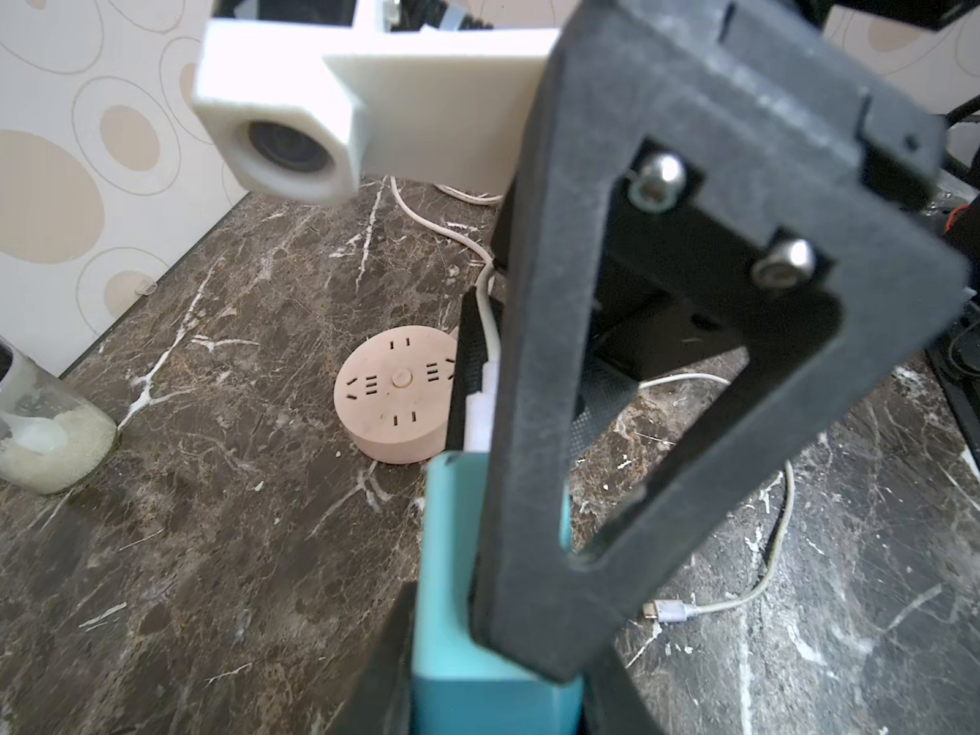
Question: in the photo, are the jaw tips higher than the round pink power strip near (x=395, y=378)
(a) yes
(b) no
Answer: (b) no

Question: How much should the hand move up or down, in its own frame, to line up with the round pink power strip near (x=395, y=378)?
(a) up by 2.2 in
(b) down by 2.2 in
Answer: (b) down by 2.2 in

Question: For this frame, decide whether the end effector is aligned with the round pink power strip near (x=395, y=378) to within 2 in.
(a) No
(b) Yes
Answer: (a) No

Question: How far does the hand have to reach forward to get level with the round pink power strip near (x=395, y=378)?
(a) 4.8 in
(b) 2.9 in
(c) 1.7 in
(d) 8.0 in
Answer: (d) 8.0 in

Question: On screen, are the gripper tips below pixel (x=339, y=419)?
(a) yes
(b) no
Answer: (a) yes

